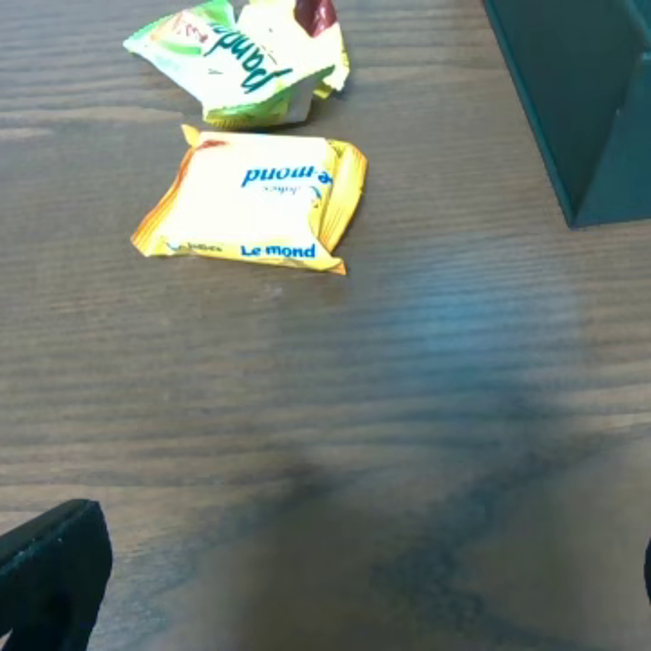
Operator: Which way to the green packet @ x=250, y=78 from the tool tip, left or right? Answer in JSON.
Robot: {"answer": "left"}
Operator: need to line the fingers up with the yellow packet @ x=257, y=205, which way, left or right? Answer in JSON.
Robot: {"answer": "left"}
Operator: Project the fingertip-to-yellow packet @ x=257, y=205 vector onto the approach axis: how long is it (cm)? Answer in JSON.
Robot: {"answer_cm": 14.3}
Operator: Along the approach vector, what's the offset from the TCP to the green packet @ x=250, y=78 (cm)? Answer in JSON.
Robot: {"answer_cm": 18.6}
